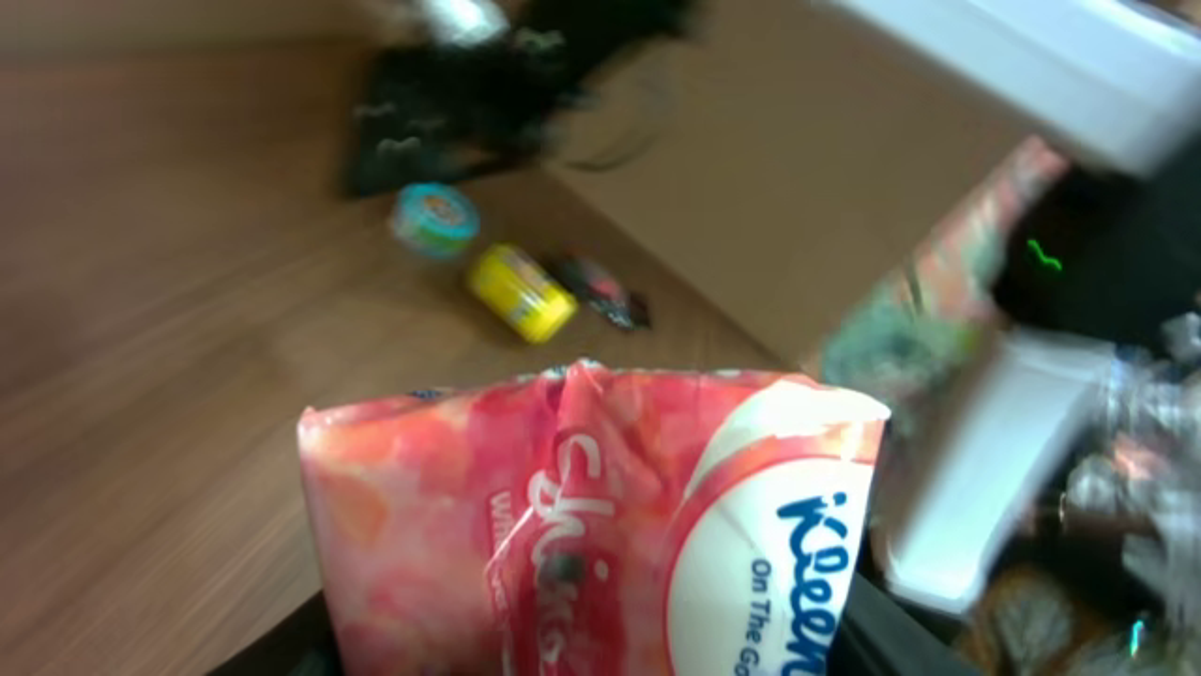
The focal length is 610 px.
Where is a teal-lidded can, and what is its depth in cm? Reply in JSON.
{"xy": [436, 218], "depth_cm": 57.6}
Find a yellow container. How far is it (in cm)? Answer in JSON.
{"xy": [515, 288], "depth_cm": 55.9}
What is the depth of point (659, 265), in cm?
89.2
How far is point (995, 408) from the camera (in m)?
0.326
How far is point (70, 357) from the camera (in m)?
0.335
